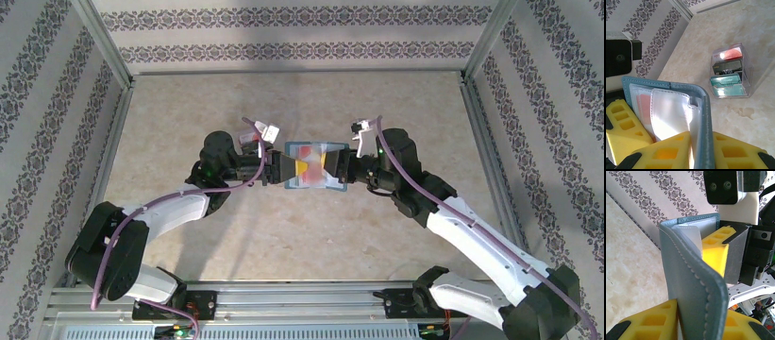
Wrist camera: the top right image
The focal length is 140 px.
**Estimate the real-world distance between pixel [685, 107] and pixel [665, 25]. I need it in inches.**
30.6 inches

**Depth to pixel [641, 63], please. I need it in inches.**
28.9 inches

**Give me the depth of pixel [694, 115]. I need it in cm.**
8.7 centimetres

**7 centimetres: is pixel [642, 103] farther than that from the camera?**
yes

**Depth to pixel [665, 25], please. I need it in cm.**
77.6 centimetres

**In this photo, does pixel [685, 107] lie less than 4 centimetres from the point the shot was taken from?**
no

